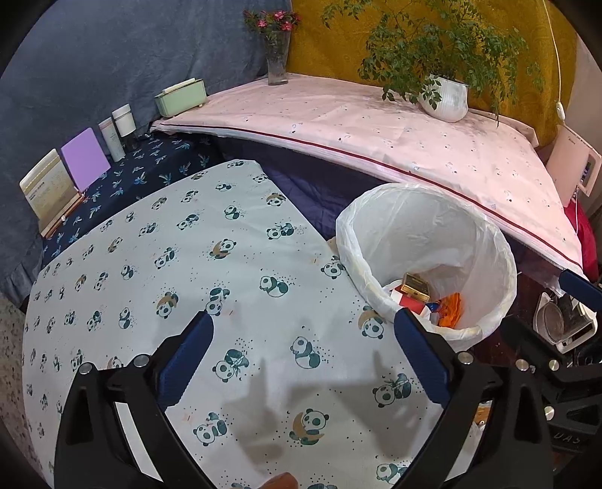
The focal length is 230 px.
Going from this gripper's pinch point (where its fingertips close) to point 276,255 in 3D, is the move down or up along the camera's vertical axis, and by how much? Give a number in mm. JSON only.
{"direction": "up", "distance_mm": 22}

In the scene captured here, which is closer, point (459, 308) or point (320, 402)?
point (320, 402)

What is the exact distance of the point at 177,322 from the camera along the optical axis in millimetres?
220

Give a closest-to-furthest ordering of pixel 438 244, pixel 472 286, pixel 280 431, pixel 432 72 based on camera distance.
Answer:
pixel 280 431 → pixel 472 286 → pixel 438 244 → pixel 432 72

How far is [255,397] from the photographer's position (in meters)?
0.171

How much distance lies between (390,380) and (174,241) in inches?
12.65

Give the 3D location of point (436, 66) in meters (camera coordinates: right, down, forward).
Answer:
(0.418, -0.554, 0.466)

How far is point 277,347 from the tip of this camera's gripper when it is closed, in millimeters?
97

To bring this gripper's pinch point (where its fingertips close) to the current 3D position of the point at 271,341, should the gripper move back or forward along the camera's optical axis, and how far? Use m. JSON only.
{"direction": "forward", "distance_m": 0.075}

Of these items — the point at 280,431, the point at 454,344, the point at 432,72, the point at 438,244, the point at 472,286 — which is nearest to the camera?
the point at 280,431

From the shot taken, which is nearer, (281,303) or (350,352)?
(350,352)

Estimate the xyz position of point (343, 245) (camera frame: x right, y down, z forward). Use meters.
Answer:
(0.047, 0.002, 0.259)

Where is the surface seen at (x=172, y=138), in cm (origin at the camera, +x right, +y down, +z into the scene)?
(-48.9, -40.2, 71.2)

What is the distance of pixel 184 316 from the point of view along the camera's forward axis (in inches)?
8.89

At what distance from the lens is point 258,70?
3.184 feet

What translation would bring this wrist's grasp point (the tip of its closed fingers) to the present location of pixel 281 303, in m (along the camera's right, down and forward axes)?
(-0.020, 0.026, 0.100)

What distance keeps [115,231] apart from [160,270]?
0.184 m

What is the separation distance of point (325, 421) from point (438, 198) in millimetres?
347

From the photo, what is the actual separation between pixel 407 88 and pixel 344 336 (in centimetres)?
65.4

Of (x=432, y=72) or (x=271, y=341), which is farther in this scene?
(x=432, y=72)

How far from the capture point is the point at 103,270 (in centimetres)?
27.6

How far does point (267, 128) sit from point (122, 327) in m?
0.459

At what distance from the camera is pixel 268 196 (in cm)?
35.5

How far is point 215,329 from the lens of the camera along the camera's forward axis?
8.48 inches

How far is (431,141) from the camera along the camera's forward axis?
0.417m

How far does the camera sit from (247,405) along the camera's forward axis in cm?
16.6

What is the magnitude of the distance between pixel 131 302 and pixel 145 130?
2.898 ft
